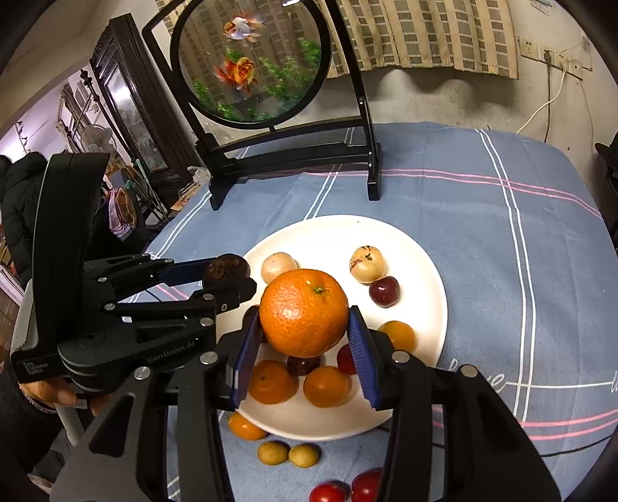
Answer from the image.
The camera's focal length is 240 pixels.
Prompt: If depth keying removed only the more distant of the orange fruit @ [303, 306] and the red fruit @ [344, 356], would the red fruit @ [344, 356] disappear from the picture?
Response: Yes.

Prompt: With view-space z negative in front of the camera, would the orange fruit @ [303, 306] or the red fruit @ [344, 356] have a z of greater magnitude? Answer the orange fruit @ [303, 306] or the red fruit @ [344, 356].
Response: The red fruit.

